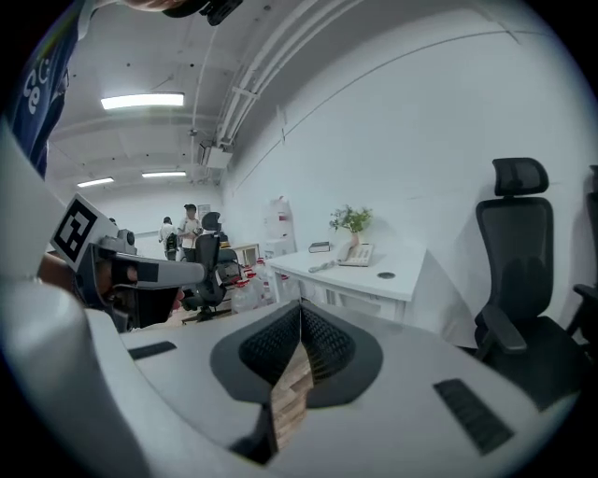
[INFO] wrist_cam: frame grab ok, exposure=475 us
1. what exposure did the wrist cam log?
475 us
2. Is it the surface at (x=340, y=284) or the surface at (x=350, y=142) that's farther from the camera? Format: JSON
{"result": "surface at (x=350, y=142)"}
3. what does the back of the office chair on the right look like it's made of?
black mesh
4. Which is nearest the camera out of the surface at (x=263, y=121) and the telephone at (x=355, y=255)? Format: JSON
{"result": "telephone at (x=355, y=255)"}
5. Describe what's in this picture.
A fisheye view from a gripper in a white-walled office, with a white desk holding a plant and a few items, black office chairs, and people standing in the background.
6. How far is the surface at (x=428, y=217) from me, looking through this camera? I need it in centimeters. Format: JSON
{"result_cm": 65.8}
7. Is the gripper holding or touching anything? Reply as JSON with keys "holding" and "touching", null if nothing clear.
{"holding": null, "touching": null}
